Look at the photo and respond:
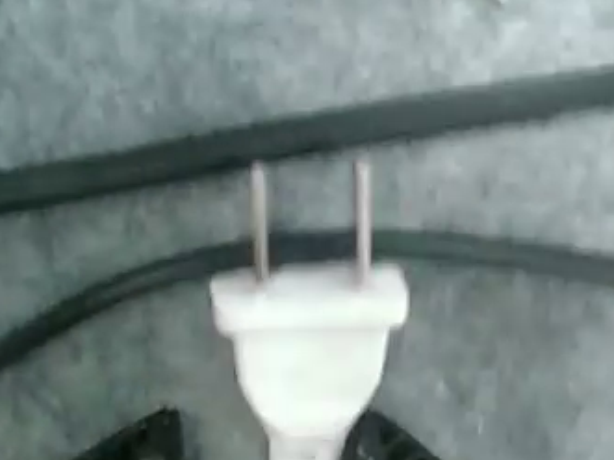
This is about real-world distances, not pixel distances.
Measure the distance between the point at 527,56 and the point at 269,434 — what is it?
61mm

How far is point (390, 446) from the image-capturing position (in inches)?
4.34

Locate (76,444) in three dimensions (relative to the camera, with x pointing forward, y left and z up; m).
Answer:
(0.110, 0.031, -0.029)

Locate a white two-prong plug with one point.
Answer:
[308,327]

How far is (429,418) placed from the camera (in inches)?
4.68

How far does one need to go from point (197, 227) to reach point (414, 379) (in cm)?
3.7

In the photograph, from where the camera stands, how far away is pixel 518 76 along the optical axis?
0.116 metres

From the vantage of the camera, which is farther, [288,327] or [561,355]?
[561,355]

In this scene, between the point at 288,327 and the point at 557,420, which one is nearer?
the point at 288,327

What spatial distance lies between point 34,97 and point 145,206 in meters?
0.019

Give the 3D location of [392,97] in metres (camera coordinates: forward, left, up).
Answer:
(0.114, -0.011, 0.017)

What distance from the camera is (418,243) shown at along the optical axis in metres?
0.116

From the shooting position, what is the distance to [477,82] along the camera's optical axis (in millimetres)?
116

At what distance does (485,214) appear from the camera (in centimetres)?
11.8

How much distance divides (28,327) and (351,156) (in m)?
0.048

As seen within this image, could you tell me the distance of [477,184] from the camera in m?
0.117

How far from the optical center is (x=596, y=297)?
122 millimetres

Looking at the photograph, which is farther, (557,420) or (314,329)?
(557,420)
